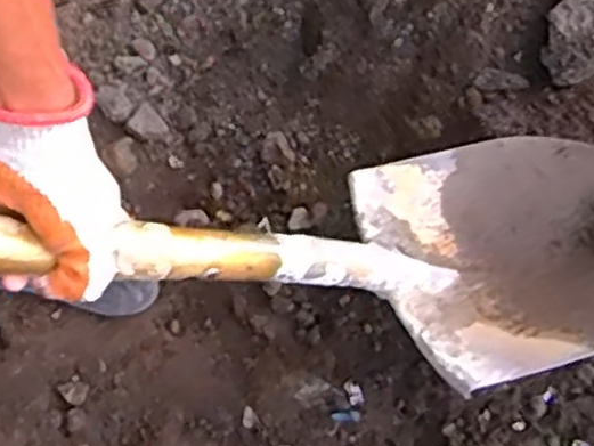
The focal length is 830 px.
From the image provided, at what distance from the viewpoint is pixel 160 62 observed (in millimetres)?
1116

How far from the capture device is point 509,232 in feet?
2.51

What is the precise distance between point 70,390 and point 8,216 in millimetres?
477

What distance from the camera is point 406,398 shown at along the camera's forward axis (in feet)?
2.92

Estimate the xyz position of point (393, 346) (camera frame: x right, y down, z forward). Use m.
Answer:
(0.098, 0.129, 0.907)

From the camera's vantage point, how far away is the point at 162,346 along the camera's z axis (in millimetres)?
946

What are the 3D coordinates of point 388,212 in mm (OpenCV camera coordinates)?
(78, -11, 750)

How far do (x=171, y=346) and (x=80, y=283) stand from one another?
48.3cm

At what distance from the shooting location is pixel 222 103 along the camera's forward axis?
42.41 inches

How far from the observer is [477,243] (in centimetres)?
75.9

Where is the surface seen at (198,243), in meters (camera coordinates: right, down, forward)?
(-0.068, 0.013, 0.550)

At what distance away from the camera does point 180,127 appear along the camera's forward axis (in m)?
1.08

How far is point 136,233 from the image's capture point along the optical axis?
1.707ft

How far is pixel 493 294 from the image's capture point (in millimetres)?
731
